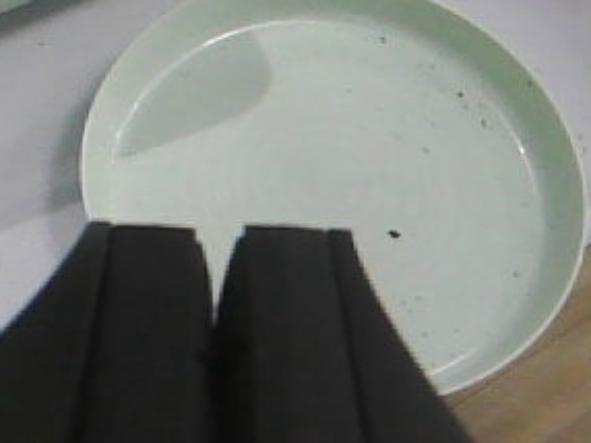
### Estimate depth: the spot at pixel [447, 437]. [cm]
approx. 8.5 cm

### Estimate depth: the spot at pixel [246, 284]. [cm]
approx. 10.3 cm

### Estimate depth: the spot at pixel [120, 139]. [cm]
approx. 38.3 cm

### Estimate depth: the spot at pixel [350, 427]. [cm]
approx. 8.4 cm

### Estimate depth: the spot at pixel [317, 344]. [cm]
approx. 9.4 cm

### Estimate depth: the spot at pixel [259, 9]. [cm]
approx. 41.5 cm

### How far is the spot at pixel [259, 9] from the spot at pixel [120, 139], in cm?
approx. 8.4 cm

